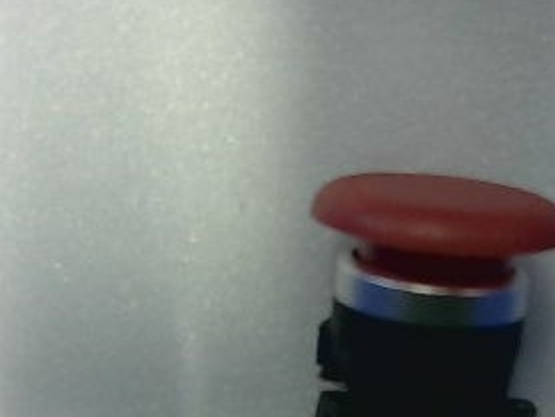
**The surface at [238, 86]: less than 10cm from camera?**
nope

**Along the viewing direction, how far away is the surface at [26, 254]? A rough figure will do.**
roughly 16cm

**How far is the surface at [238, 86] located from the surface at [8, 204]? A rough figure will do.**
roughly 4cm

